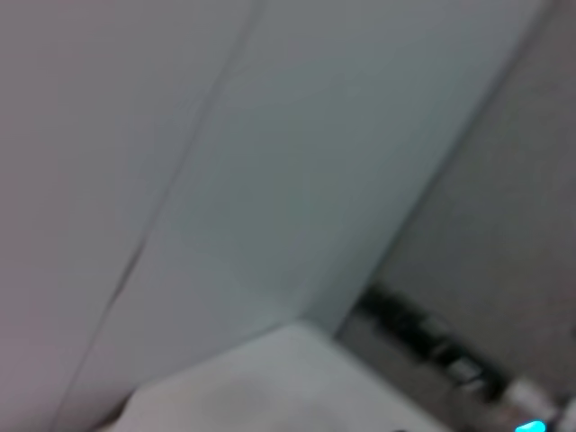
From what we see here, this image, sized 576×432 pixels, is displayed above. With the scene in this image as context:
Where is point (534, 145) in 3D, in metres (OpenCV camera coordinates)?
(0.330, -0.096, 0.724)

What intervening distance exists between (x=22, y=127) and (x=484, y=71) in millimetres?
587

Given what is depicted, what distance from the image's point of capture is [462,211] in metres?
0.767

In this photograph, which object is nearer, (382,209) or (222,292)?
(222,292)

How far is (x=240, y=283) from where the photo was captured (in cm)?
52.3

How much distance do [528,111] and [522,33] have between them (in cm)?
10.0

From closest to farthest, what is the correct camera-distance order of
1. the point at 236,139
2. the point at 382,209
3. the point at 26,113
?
the point at 26,113, the point at 236,139, the point at 382,209

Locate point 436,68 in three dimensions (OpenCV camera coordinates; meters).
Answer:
(0.166, -0.161, 0.592)

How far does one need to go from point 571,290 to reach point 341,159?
1.259 feet

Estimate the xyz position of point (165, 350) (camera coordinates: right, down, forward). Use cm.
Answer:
(-10.7, 12.1, 50.5)

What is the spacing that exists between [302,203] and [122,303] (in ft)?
0.638

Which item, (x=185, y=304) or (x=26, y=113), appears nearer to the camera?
(x=26, y=113)

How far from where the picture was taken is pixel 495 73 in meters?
0.711

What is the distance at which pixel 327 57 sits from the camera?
0.426 m

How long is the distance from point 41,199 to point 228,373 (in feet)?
1.428

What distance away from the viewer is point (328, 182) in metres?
0.547

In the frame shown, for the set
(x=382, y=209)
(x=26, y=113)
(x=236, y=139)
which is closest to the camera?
(x=26, y=113)

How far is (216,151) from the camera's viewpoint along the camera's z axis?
385mm

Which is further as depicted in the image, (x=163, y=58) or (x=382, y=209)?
(x=382, y=209)

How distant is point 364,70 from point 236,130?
15.3 cm

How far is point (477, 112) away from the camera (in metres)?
0.758

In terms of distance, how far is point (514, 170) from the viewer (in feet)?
2.413

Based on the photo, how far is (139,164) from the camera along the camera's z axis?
332 mm
